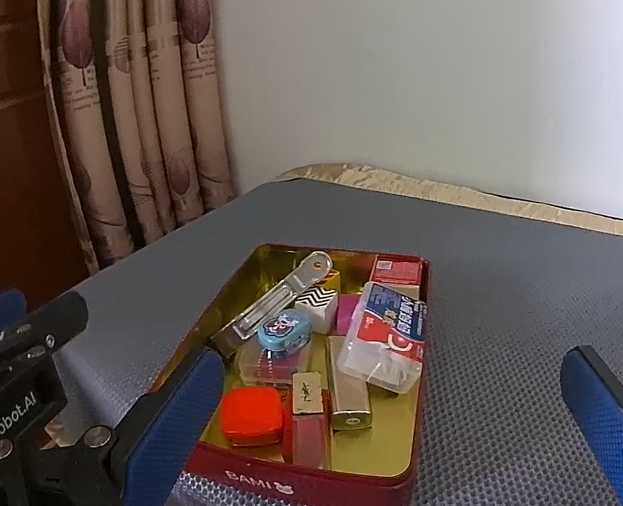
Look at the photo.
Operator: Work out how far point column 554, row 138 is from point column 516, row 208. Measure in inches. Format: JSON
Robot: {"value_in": 5.0}
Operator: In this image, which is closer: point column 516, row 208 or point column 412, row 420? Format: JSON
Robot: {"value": "point column 412, row 420"}
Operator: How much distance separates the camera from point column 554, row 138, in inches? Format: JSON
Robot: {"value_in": 20.3}
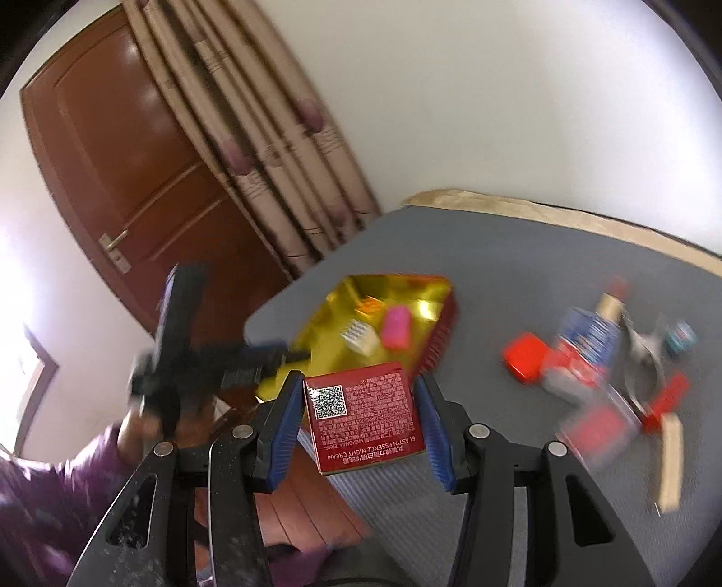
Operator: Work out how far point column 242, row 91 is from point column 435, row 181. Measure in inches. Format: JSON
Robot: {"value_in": 27.1}
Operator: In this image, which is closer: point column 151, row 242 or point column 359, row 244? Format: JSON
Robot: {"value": "point column 359, row 244"}
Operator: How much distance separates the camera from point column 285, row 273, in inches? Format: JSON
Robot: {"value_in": 39.7}
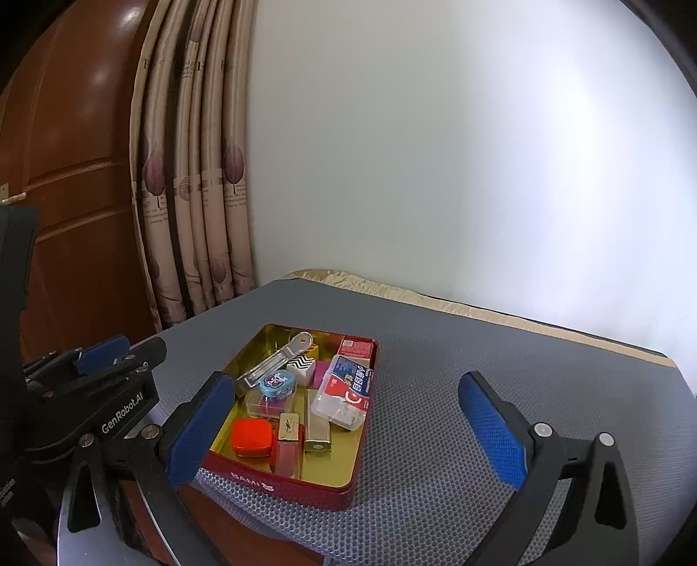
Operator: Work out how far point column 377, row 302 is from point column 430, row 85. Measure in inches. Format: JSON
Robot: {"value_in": 21.3}
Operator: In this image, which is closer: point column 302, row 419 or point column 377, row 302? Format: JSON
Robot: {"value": "point column 302, row 419"}
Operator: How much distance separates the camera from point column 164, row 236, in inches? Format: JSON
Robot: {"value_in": 26.3}
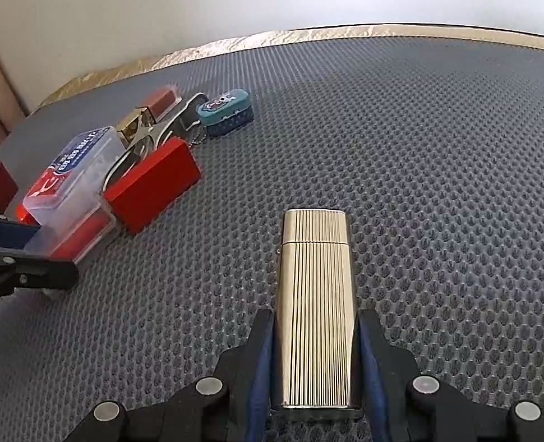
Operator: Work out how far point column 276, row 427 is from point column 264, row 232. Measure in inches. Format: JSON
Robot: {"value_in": 3.9}
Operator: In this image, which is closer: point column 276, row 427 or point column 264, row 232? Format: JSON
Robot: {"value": "point column 276, row 427"}
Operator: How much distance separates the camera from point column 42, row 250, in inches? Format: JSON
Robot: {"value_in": 8.2}
